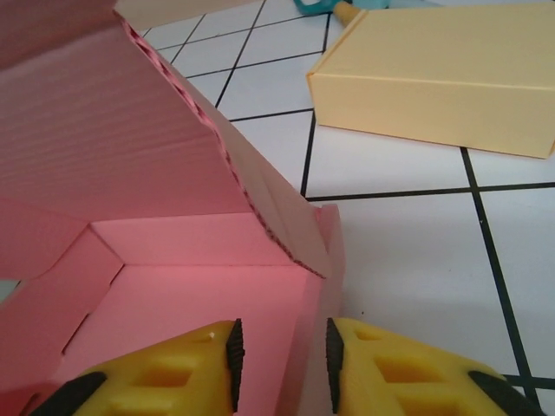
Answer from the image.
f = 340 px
Horizontally in the frame, is the hand to the right or left of the pink box at 151,229?
Answer:
Right.
Keeping the camera still, which direction would the yellow box at 449,75 have to move to be centred left-to-right in the image? Answer left or right.
Answer:
Left.
If the yellow box at 449,75 were slid to the pink box at 151,229, which way would it move in the image, down or up?
Answer:
Down.
